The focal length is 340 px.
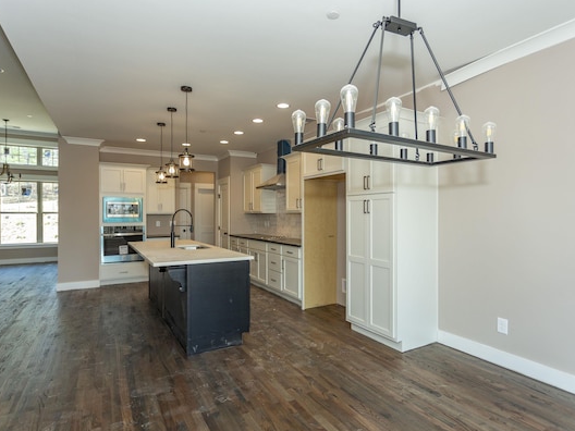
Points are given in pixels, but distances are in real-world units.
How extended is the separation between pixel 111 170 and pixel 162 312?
345cm

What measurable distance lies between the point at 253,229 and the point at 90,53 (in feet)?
15.8

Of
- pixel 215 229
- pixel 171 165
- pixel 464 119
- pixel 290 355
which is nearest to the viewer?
pixel 464 119

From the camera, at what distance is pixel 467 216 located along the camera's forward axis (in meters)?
3.19

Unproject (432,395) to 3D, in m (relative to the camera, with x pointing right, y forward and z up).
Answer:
(1.07, 2.45, -1.32)

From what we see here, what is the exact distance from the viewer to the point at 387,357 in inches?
123

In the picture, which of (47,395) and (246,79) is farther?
(246,79)

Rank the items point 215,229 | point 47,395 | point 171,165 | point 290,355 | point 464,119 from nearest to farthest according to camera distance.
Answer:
point 464,119 → point 47,395 → point 290,355 → point 171,165 → point 215,229

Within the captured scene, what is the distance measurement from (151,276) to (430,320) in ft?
12.7

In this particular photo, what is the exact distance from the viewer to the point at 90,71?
10.7ft

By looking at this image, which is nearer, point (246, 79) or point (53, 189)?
point (246, 79)

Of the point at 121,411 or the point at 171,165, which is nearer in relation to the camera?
the point at 121,411

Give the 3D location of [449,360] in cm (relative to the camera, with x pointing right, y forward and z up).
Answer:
(147, 303, -132)

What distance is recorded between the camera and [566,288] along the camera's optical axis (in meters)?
2.48

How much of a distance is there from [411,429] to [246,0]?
2.88m

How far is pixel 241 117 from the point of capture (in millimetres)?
4662

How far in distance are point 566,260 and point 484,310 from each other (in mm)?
827

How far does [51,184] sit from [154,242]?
5893mm

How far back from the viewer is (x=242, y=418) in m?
2.21

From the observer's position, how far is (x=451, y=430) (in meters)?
2.05

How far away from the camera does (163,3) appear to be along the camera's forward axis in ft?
7.32

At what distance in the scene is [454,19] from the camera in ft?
7.70

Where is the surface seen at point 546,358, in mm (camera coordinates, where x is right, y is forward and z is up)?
(2027, 2590, -1123)
